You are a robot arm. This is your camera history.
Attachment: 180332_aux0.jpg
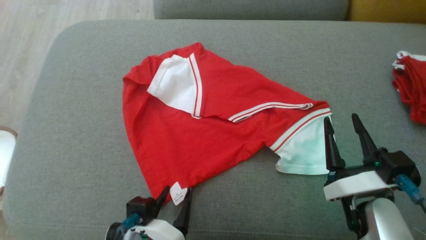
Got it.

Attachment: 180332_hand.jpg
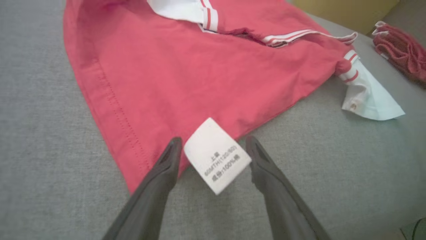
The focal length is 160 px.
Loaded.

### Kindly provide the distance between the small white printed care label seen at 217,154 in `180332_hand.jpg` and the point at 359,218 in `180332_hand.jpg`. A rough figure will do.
About 17 cm.

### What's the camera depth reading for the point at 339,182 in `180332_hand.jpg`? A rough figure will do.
Close to 16 cm.

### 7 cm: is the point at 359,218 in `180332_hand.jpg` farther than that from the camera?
yes

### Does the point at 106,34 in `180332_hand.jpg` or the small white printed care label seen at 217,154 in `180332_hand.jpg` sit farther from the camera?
the point at 106,34 in `180332_hand.jpg`

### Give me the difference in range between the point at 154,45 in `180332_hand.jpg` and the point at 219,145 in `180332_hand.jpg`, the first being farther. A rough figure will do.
Around 8 cm deeper.

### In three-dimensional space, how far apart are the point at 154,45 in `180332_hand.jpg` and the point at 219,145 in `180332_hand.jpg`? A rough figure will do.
The distance is about 14 cm.

